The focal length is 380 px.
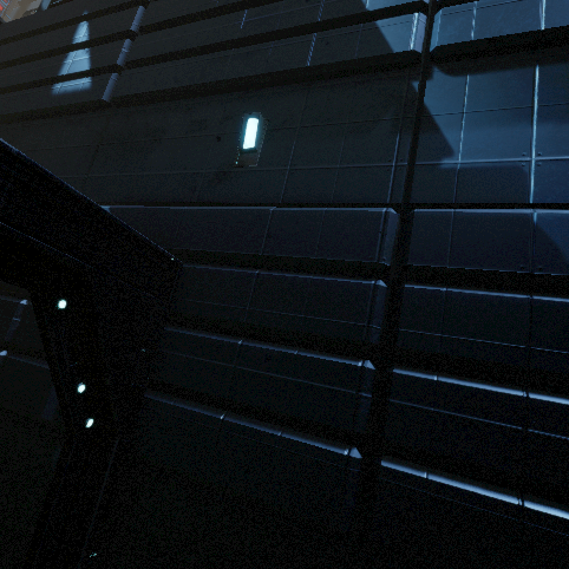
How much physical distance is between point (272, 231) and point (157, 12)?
20.8ft

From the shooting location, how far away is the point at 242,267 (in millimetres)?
5348

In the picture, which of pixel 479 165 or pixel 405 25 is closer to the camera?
pixel 479 165

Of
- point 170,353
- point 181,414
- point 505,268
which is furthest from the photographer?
point 170,353

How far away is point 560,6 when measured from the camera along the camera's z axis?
191 inches

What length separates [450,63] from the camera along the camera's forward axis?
5.35 m

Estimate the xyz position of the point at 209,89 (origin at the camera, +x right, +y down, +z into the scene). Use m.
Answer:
(-1.35, -3.46, 6.66)

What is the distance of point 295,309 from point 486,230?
2.27 m

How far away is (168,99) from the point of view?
7099mm

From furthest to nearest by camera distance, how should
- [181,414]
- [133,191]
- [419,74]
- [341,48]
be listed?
[133,191] → [341,48] → [419,74] → [181,414]

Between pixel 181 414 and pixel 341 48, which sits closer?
pixel 181 414

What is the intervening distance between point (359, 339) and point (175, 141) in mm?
4901

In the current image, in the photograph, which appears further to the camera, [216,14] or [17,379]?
[216,14]

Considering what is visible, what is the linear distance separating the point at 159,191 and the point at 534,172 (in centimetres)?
535

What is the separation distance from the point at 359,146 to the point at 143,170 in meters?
3.86

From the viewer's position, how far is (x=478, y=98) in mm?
5035

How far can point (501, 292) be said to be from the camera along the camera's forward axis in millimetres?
4038

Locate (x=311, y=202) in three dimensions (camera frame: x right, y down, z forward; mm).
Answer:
(355, -1144, 5337)

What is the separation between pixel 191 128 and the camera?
6675mm

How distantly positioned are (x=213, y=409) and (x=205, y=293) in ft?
5.00

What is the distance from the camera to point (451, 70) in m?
5.31

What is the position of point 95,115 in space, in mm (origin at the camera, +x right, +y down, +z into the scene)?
(-4060, -3606, 7829)

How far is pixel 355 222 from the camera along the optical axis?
477 cm
